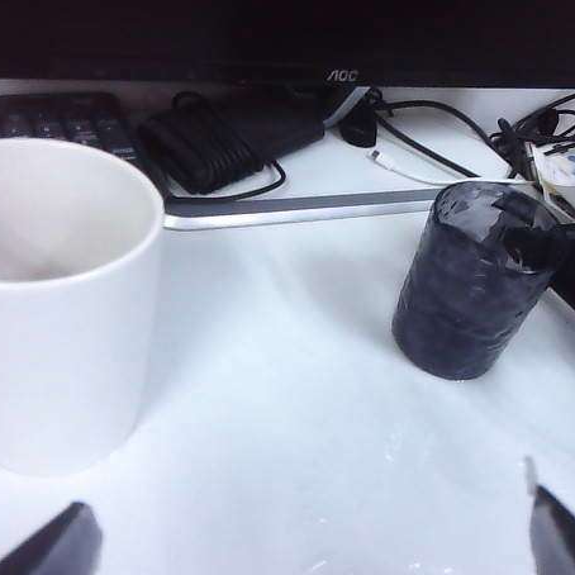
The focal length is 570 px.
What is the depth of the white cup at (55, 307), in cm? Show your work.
Actual span ~ 14.0 cm
Edges: (55, 142), (55, 474)
Span in the image = 474 - 142 = 332 px
Distance = focal length * actual span / span in the image = 570 * 14.0 / 332 = 24.0 cm
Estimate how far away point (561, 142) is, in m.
0.680
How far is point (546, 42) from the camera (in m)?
0.486
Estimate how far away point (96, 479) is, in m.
0.258
